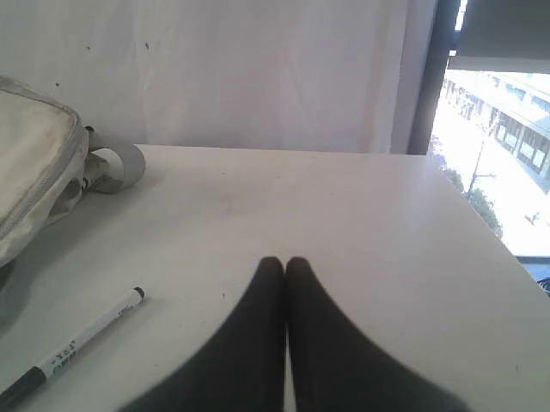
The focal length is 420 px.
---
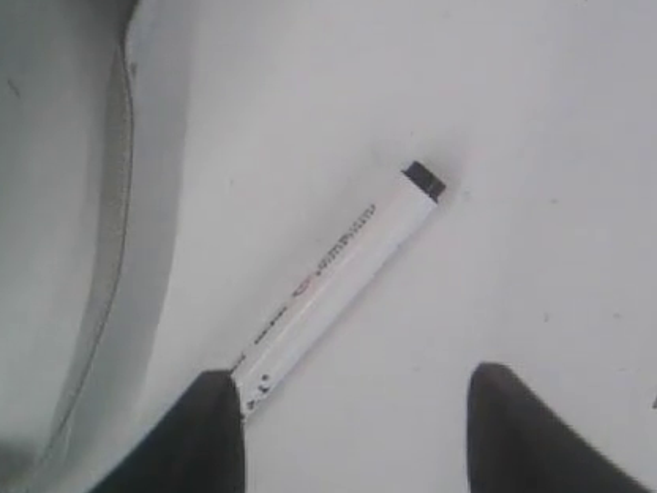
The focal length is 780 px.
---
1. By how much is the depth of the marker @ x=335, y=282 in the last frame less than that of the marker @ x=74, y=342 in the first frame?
12.3 centimeters
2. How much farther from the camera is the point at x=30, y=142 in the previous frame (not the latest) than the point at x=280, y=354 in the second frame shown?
27.1 centimeters
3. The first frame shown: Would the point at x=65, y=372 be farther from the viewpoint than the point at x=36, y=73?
no
